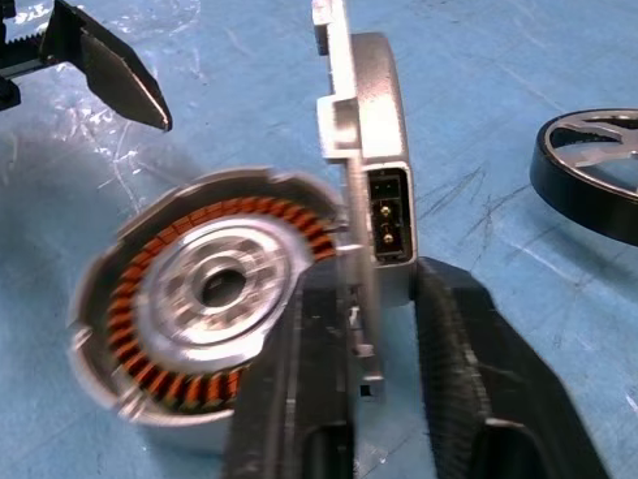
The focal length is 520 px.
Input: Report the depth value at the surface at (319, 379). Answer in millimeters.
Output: I'd say 65 millimeters.
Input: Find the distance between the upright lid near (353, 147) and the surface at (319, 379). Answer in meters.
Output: It's about 0.040 meters.
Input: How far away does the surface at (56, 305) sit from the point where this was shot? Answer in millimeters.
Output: The camera is 211 millimeters from the surface at (56, 305).
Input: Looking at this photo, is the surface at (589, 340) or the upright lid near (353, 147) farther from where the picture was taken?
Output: It's the surface at (589, 340).
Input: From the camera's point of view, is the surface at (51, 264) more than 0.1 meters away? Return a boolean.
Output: True
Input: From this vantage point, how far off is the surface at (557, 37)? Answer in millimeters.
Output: It's roughly 273 millimeters from the lens.
